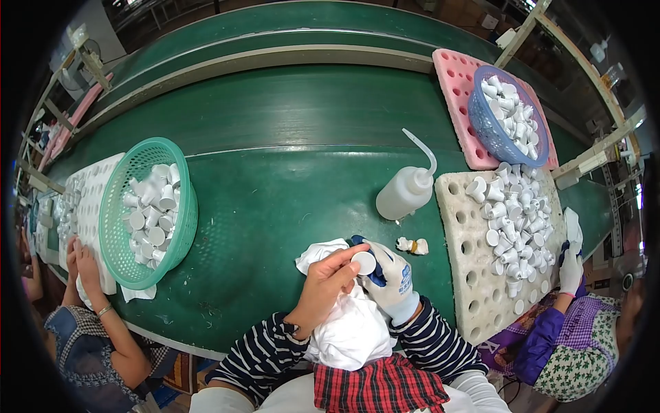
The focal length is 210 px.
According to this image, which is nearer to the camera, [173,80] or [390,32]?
[173,80]

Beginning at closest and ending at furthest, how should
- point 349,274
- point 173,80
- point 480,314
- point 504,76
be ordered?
point 349,274, point 480,314, point 504,76, point 173,80

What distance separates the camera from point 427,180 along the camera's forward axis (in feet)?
0.838

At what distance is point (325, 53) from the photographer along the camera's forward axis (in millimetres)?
442

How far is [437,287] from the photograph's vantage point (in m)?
0.342

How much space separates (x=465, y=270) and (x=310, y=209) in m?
0.308

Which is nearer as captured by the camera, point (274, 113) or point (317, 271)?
point (317, 271)

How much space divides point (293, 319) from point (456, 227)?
31.7cm

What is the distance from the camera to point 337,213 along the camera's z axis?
0.368m

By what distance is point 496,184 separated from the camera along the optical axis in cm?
35.4

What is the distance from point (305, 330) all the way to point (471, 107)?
562 millimetres

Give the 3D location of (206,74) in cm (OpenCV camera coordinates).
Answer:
(-36.6, -37.0, 42.1)

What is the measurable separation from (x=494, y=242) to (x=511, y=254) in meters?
0.052

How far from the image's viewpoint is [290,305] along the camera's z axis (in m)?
0.315

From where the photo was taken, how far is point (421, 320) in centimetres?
27.1

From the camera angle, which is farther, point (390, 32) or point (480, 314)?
point (390, 32)

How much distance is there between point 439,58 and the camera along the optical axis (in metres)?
0.426

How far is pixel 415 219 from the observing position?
379 millimetres

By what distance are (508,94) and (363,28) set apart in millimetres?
561

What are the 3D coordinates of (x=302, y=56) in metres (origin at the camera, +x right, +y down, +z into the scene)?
(-0.089, -0.389, 0.440)

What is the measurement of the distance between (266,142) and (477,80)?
47.9cm

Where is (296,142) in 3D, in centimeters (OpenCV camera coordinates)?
(-8.2, -12.8, 40.4)

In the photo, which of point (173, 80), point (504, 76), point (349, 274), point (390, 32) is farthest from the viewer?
point (390, 32)
